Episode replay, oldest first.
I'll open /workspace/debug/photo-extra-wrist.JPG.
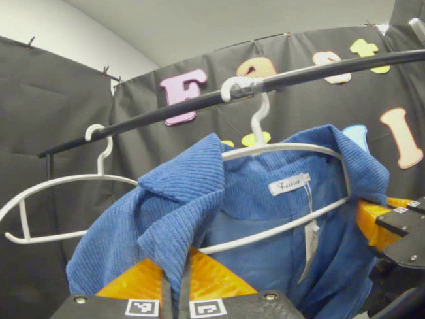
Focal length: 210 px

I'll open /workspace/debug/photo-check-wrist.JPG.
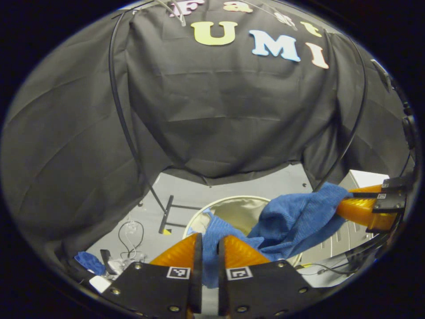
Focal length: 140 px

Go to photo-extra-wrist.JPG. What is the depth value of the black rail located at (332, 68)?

Approx. 19.9 cm

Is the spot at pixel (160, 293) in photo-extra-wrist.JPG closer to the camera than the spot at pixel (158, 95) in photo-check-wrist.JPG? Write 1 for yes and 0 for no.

1

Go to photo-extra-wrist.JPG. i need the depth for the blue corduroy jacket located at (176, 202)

Approx. 15.1 cm

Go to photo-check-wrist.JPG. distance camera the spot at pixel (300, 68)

Approx. 61.9 cm

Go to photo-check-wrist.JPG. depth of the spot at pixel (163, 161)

Approx. 118.8 cm

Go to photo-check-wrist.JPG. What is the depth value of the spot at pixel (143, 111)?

Approx. 88.1 cm

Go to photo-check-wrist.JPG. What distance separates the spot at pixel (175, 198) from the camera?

Approx. 103.0 cm

